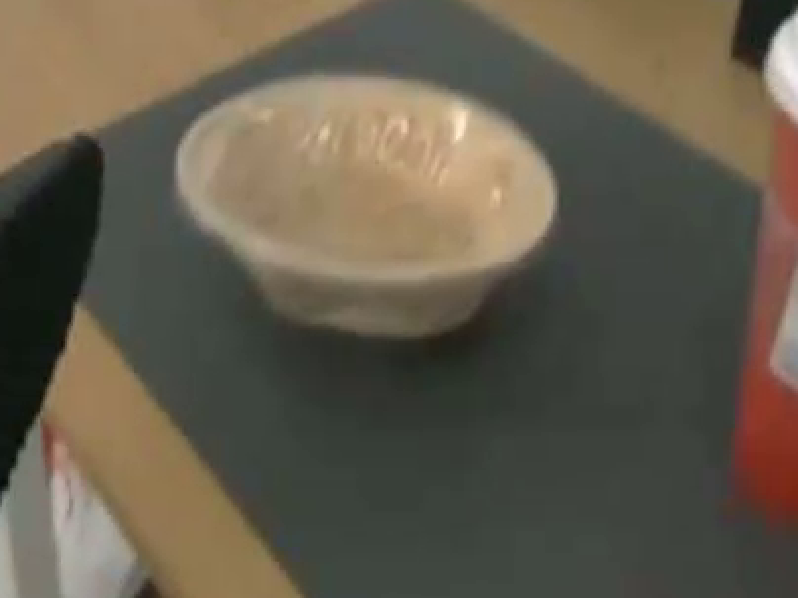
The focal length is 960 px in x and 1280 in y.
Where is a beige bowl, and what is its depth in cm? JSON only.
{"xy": [376, 204], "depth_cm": 57.9}
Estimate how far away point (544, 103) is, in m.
0.732
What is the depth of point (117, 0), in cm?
81.3
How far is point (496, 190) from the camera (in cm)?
55.8
